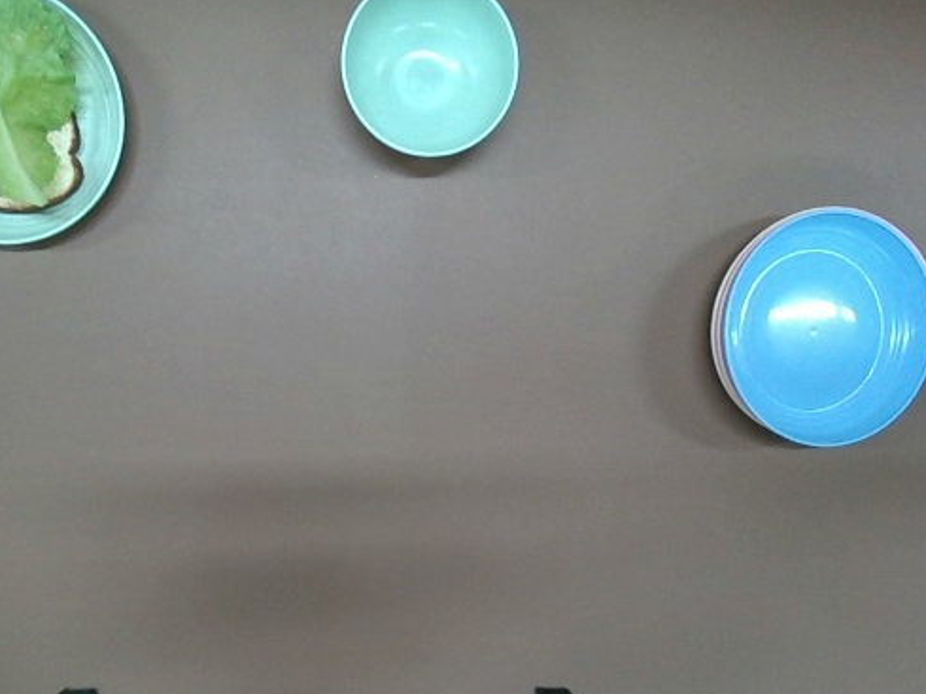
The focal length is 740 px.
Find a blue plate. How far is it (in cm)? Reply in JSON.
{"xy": [832, 305], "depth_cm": 62.3}
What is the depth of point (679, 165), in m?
0.61
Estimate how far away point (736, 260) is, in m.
0.61
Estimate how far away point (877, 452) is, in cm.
66.2
